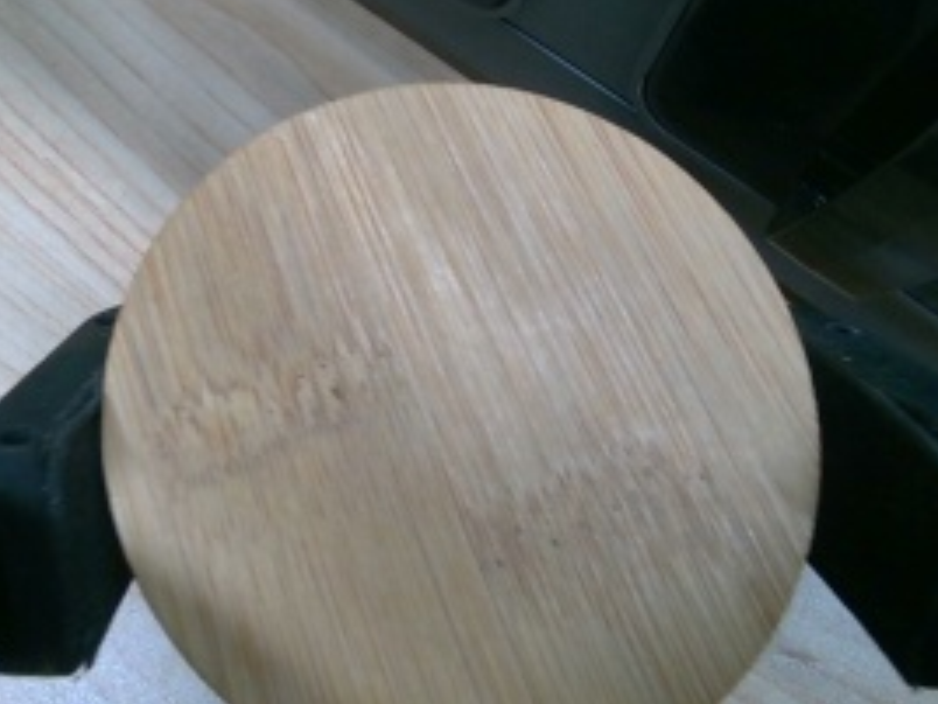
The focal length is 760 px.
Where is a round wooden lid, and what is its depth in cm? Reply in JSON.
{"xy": [460, 436], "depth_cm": 7.1}
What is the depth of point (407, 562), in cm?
6.9
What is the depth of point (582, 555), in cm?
6.9
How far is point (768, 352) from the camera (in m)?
0.073
